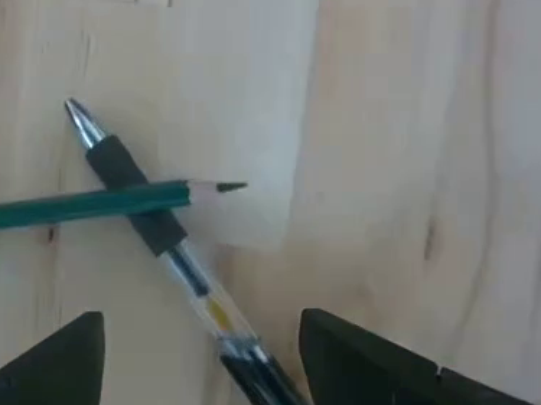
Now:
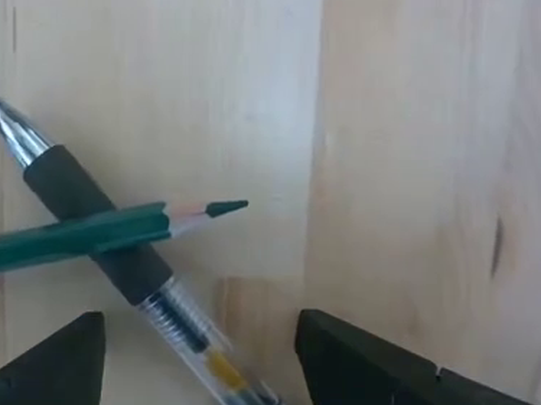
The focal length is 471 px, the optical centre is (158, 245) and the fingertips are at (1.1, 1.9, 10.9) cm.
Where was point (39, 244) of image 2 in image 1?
[89, 204]
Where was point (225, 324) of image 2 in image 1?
[222, 278]
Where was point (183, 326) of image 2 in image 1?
[191, 275]
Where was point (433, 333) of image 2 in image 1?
[378, 301]
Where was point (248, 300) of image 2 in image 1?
[240, 263]
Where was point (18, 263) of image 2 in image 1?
[76, 214]
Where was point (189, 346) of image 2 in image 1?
[194, 290]
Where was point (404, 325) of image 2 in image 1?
[355, 290]
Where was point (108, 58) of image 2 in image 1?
[155, 77]
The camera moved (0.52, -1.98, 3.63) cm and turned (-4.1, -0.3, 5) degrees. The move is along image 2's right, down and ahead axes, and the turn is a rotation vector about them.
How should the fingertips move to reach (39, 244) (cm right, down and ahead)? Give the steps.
In image 1: (89, 204)
Lens distortion: small
Without the rotation = (89, 204) rotated by (4.1, 0.3, -5) degrees = (86, 176)
Disparity in y = 176 - 244 = -68 px
Pixels from centre = 176 - 245 = -69 px
Depth = (focal length × move down - pixels from centre × move ahead) / disparity = (471 × (-1.98) - (-69) × 3.63) / (-68) = (-932.58 - (-250.47)) / (-68) = -682.11 / (-68) = 10.0 cm
Right of the camera = (x - centre x) × depth / focal length = (39 - 158) × 10.0 / 471 = -2.5 cm
Down from the camera = (y - centre y) × depth / focal length = (244 - 245) × 10.0 / 471 = 0.0 cm
Offset = (right, down, depth) - fingertips = (-2.5, 0.0, 10.0) - (1.1, 1.9, 10.9) = (-3.6, -1.9, -0.9) cm
Between the fingers? no
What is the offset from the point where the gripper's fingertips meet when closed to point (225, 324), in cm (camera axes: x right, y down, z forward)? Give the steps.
In image 1: (222, 278)
Lens distortion: small
Without the rotation = (222, 278) rotated by (4.1, 0.3, -5) degrees = (226, 238)
Disparity in y = 238 - 324 = -86 px
Pixels from centre = 238 - 245 = -7 px
Depth = (focal length × move down - pixels from centre × move ahead) / disparity = (471 × (-1.98) - (-7) × 3.63) / (-86) = (-932.58 - (-25.41)) / (-86) = -907.17 / (-86) = 10.5 cm
Right of the camera = (x - centre x) × depth / focal length = (225 - 158) × 10.5 / 471 = 1.5 cm
Down from the camera = (y - centre y) × depth / focal length = (324 - 245) × 10.5 / 471 = 1.8 cm
Offset = (right, down, depth) - fingertips = (1.5, 1.8, 10.5) - (1.1, 1.9, 10.9) = (0.4, -0.1, -0.4) cm
Between the fingers? yes
